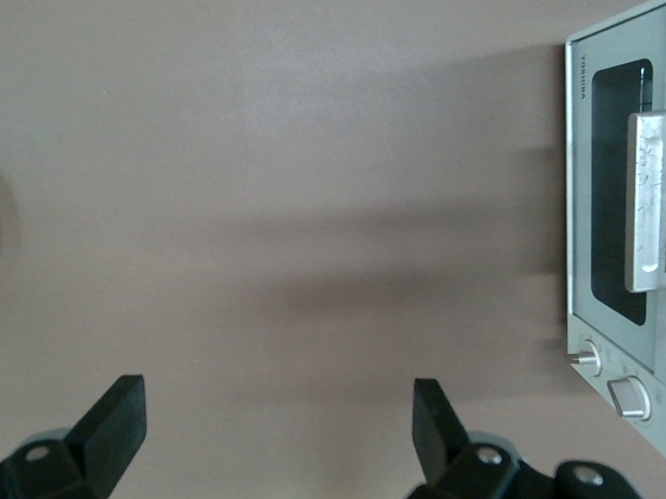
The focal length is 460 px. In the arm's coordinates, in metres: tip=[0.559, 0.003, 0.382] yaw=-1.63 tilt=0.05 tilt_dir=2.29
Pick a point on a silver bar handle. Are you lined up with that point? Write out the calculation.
Silver bar handle: pixel (651, 128)
Where the gripper would land: (321, 213)
Offset right in the picture ≈ 0.242 m
Offset up in the picture ≈ 0.085 m
Picture right, in the arm's axes = (cos(yaw), sin(yaw)) = (cos(-1.63), sin(-1.63)) = (-0.059, -0.998)
Picture up, in the arm's axes = (-sin(yaw), cos(yaw)) = (0.998, -0.059)
Move = offset right × picture right + offset up × picture up = 0.242 × (-0.059, -0.998) + 0.085 × (0.998, -0.059) = (0.071, -0.247) m
Goal = tip + move = (0.559, 0.003) + (0.071, -0.247) = (0.630, -0.244) m
Length of the move = √(0.071² + (-0.247)²) = 0.257 m
Lined up (within 0.02 m)? 0.257 ≥ 0.02, so no
